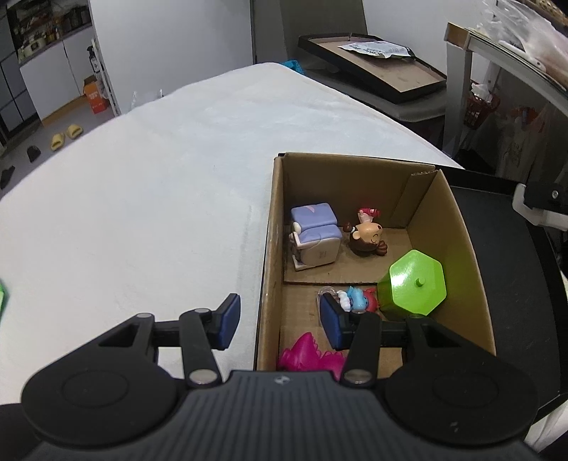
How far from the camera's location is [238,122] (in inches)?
16.66

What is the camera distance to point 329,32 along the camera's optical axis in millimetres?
680

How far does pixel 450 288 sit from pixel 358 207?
4.67 inches

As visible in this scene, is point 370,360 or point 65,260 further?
point 65,260

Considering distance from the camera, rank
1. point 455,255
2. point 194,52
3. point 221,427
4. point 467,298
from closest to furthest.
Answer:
point 221,427 < point 467,298 < point 455,255 < point 194,52

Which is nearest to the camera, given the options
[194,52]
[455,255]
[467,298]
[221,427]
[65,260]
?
[221,427]

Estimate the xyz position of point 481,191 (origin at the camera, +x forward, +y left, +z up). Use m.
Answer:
(0.318, -0.310, 0.070)

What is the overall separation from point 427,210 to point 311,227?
117 mm

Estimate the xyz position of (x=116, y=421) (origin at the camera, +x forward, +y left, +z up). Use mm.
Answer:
(37, 35, -39)

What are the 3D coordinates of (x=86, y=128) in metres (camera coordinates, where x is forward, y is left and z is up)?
(1.356, 1.355, 0.755)

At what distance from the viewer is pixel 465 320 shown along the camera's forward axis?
0.503ft

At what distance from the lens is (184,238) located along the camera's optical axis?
283mm

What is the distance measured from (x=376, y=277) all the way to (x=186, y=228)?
21.2cm

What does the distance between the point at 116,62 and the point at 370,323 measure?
1553mm

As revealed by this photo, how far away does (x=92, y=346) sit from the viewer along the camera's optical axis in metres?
0.06

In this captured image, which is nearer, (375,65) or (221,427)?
(221,427)

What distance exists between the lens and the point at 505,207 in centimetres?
30.3

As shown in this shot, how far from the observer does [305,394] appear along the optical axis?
53 millimetres

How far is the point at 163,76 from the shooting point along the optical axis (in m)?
1.16

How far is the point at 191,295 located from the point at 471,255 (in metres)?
0.25

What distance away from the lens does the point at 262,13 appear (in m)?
1.09

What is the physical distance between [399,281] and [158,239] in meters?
0.25

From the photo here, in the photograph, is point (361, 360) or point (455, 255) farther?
point (455, 255)
